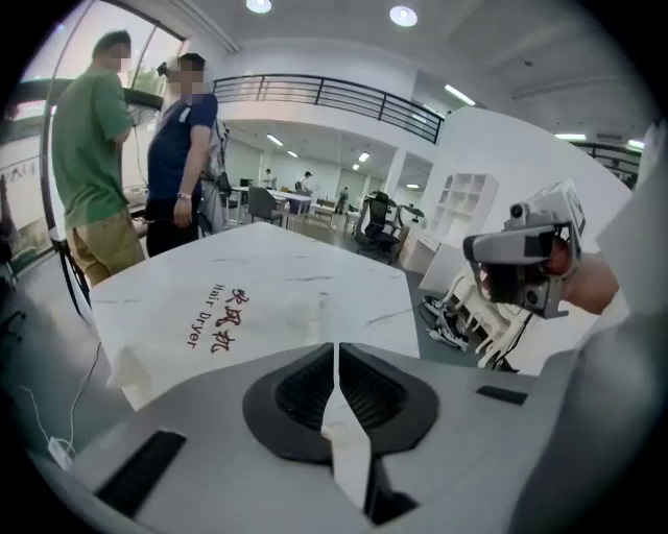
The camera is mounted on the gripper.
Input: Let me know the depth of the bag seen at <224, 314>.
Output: about 247 mm
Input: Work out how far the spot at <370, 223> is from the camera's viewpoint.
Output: about 2644 mm
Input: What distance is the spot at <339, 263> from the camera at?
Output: about 546 mm
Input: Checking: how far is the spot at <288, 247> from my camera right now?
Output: about 552 mm
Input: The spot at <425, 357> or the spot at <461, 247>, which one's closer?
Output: the spot at <425, 357>
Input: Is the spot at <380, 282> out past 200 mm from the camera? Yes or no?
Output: yes
